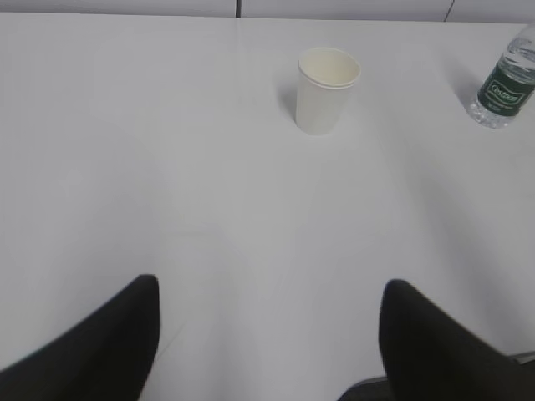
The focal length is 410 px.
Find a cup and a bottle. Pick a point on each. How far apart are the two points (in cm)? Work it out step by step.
Cup: pixel (325, 89), depth: about 44.9 cm
Bottle: pixel (505, 86), depth: about 52.3 cm
Gap in the image plane: about 23.7 cm
Depth gap = 52.3 - 44.9 = 7.4 cm
Total distance = sqrt(gap in the image plane^2 + depth gap^2) = sqrt(23.7^2 + 7.4^2) = 24.8 cm
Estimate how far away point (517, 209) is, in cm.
47.0
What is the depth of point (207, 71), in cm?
57.5
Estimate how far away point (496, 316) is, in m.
0.382
